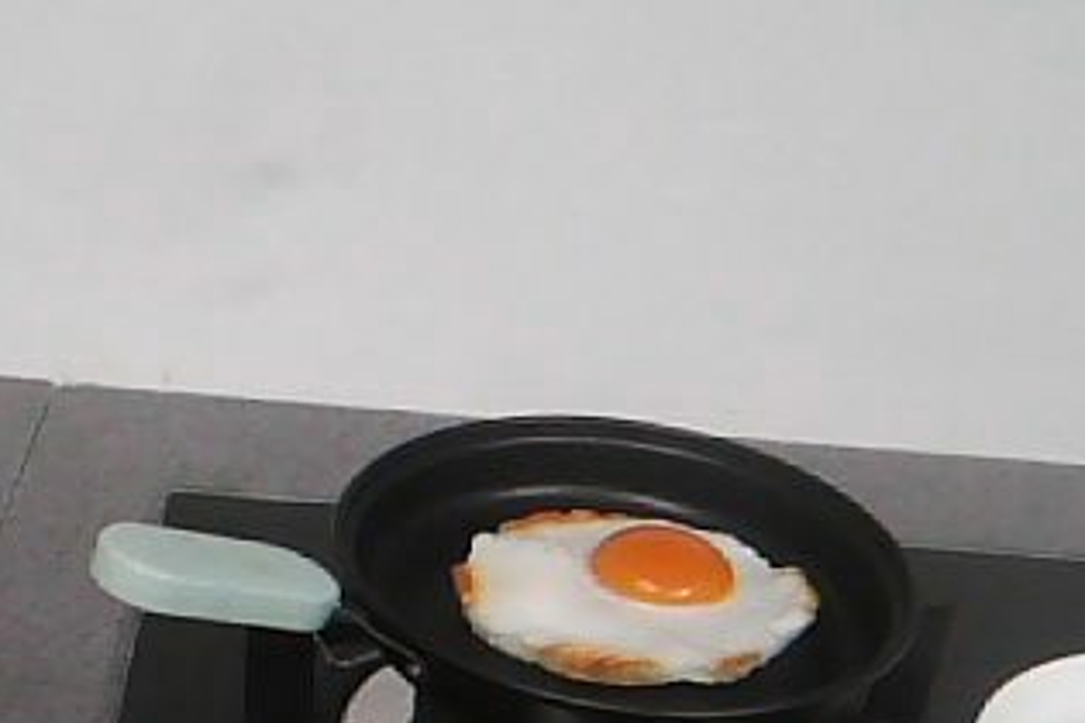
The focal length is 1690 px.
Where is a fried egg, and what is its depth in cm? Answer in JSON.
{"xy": [580, 590], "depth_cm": 48.6}
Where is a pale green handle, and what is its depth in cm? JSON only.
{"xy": [184, 573], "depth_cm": 39.8}
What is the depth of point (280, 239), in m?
0.715
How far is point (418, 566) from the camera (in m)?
0.503
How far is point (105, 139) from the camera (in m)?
0.691
